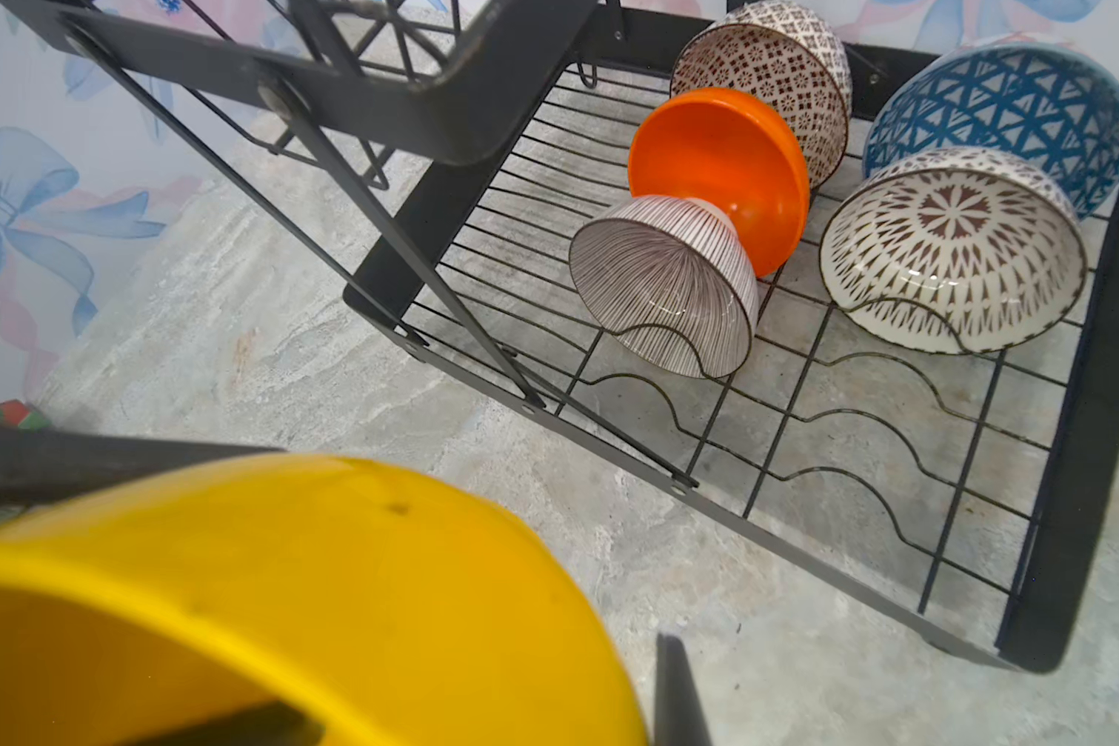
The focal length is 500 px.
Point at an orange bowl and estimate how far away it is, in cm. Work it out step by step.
Position in the image: (714, 150)
Edges: (649, 115), (805, 219)
Size in the image = sqrt((805 - 649)^2 + (219 - 115)^2) = 187 px
True size ≈ 10.2 cm
Depth = focal length * true size / size in the image = 500 * 10.2 / 187 = 27.3 cm
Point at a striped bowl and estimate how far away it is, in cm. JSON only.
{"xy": [660, 267], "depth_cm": 31.6}
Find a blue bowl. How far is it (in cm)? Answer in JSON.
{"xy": [1020, 97], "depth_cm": 27.3}
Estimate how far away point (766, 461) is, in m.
0.278
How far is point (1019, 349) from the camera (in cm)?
28.4
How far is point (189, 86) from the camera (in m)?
0.138
